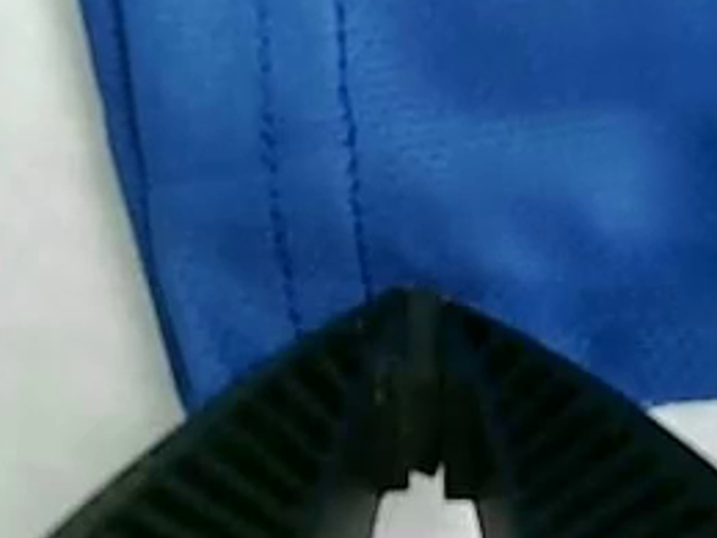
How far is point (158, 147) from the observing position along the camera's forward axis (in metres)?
0.13

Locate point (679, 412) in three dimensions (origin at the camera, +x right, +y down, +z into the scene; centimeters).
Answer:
(3.3, 1.5, 12.8)

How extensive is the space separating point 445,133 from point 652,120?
0.068ft

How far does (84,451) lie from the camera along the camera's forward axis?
14.3 cm

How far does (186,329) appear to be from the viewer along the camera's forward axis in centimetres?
13.6

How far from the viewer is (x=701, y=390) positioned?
0.410 feet

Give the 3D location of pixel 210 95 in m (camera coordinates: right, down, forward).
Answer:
(-0.015, -0.017, 0.125)

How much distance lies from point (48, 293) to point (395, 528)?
0.04 meters

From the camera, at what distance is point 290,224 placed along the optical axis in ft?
0.42

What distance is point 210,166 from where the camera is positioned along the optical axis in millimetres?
127

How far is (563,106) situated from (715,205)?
18mm

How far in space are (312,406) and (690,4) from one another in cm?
5.3

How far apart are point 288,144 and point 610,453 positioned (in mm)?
46

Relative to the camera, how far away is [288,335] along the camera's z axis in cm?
13.0

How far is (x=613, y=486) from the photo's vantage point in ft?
0.32

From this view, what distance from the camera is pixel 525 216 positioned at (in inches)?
4.86

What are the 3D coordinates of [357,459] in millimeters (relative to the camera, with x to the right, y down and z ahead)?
(0, 16, 107)

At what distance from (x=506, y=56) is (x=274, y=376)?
39 millimetres
